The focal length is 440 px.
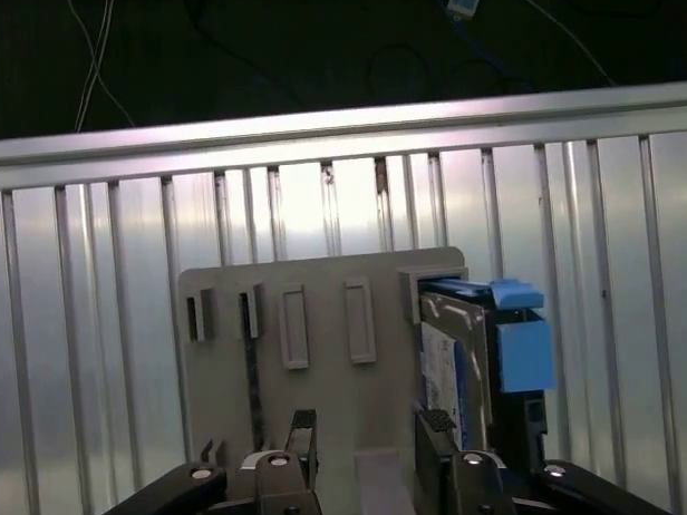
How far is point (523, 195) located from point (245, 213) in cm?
20.7

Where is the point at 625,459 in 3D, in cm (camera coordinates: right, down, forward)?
(21.0, 15.1, 32.7)

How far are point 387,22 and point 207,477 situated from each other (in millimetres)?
1246

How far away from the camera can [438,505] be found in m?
0.109

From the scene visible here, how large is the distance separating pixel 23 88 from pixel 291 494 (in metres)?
1.438

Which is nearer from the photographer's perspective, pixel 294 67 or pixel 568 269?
pixel 568 269

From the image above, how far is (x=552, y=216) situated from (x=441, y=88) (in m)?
0.922

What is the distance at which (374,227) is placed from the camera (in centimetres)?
32.7

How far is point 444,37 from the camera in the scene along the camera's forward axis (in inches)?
45.32

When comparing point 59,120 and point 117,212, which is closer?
point 117,212

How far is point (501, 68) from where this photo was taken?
1.154 m

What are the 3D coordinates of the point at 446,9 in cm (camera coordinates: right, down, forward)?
(27.0, -64.9, 115.3)

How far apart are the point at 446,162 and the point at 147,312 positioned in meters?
0.247

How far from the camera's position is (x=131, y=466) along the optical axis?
0.323 meters

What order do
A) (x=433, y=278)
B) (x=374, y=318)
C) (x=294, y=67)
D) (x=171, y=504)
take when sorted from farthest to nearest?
(x=294, y=67)
(x=374, y=318)
(x=433, y=278)
(x=171, y=504)

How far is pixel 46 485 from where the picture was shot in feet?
1.056

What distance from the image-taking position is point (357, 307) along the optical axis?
311mm

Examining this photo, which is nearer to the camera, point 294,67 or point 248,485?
point 248,485

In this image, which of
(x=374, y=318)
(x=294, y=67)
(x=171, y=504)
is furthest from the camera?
(x=294, y=67)

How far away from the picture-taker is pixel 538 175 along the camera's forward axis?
1.095 feet

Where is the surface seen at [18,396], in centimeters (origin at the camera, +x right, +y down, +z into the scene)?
(-24.1, 10.3, 32.2)

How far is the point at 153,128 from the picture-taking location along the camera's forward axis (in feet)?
1.040

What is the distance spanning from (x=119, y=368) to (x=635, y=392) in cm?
38.3
